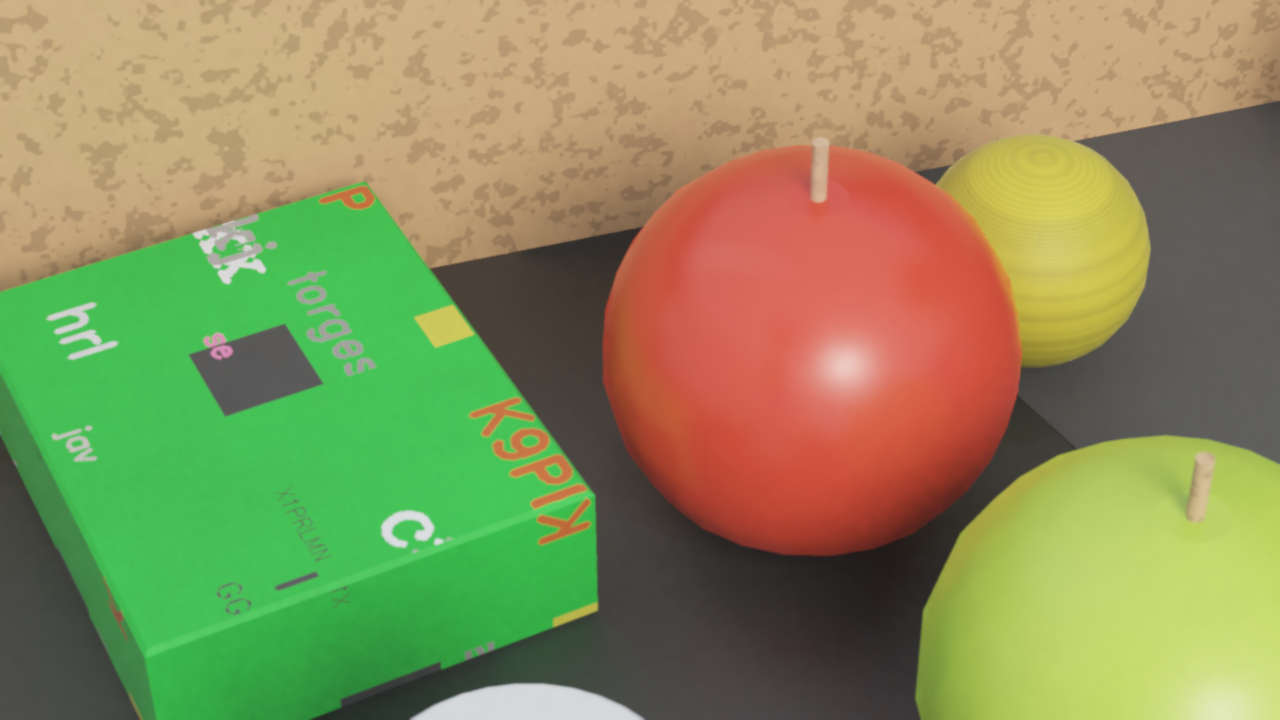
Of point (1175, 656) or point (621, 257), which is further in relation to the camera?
point (621, 257)

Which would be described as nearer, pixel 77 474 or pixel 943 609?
pixel 943 609

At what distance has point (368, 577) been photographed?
15.05 inches

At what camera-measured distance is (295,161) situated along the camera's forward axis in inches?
17.86

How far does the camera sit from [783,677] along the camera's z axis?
40.1 centimetres

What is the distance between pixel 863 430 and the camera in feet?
1.257

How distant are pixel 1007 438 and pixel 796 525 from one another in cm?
6.2

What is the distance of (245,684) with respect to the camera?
383 millimetres

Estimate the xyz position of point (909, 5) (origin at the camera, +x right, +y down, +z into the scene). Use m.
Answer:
(0.049, -0.064, 0.472)

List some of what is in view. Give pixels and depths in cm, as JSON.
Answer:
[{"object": "ball", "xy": [1057, 239], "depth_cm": 42.8}]

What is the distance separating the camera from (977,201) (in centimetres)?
43.3

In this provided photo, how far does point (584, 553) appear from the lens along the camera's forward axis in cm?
40.2

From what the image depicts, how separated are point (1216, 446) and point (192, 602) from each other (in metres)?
0.146

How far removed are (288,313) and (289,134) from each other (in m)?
0.039

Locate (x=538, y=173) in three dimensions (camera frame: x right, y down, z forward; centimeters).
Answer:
(-1.8, -3.4, 47.1)

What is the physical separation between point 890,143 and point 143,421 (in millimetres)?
159

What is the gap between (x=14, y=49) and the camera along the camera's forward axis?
0.423 meters

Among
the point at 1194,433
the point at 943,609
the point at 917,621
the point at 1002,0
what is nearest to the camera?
the point at 943,609
